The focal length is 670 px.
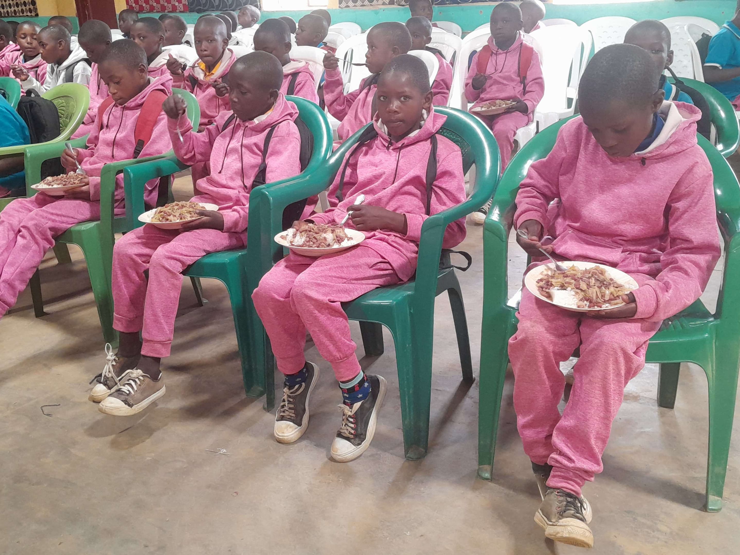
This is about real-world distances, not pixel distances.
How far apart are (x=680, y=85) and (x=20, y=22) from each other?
346 inches

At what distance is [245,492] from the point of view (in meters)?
1.86

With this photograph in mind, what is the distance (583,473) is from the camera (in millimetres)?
1568

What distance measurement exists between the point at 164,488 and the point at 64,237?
4.51 feet

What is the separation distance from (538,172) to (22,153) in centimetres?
253

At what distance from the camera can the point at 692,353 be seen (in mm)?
1634

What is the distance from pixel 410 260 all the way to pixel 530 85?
109 inches

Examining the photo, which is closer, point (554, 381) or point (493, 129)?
point (554, 381)

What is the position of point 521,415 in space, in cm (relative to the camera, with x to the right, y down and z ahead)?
(38, 34, 169)

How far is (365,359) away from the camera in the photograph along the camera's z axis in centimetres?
262

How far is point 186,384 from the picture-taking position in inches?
97.1

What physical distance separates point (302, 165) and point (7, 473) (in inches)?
54.9

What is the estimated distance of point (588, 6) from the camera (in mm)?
6377

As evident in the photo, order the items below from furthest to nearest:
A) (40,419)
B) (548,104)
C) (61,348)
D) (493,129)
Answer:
1. (548,104)
2. (493,129)
3. (61,348)
4. (40,419)

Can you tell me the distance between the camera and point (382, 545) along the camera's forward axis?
1652 millimetres

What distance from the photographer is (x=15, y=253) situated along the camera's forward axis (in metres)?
2.65

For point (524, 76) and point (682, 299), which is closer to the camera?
point (682, 299)

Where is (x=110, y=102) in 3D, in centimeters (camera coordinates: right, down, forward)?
(-119, -80, 303)

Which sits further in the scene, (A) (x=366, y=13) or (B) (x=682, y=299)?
(A) (x=366, y=13)

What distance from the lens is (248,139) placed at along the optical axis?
2507mm

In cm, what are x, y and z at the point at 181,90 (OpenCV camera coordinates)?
(-90, -90, 319)

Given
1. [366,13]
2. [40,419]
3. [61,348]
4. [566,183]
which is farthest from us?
[366,13]

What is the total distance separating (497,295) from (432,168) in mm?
572
